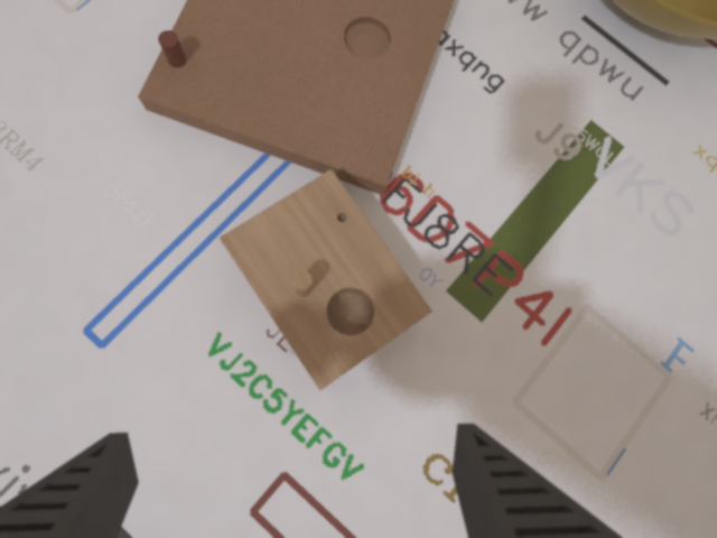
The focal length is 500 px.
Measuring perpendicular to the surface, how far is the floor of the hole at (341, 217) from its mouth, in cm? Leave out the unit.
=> 0.5
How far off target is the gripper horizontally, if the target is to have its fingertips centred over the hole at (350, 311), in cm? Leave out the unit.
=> 5.0
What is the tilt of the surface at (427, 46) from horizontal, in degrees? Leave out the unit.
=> 0
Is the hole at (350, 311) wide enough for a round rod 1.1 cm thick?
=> yes
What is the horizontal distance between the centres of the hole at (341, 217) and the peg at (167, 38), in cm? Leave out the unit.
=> 12.0
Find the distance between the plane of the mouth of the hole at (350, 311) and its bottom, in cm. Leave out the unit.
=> 1.3
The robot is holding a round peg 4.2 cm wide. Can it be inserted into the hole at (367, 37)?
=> no
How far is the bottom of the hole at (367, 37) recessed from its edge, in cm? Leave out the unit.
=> 0.5
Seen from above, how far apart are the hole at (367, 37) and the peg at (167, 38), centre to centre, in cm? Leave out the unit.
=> 9.8
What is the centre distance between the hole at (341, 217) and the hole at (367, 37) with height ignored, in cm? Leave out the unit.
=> 10.6
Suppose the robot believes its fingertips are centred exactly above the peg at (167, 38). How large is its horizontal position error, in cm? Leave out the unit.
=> 18.7
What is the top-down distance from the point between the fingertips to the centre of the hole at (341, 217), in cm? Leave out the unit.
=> 9.0
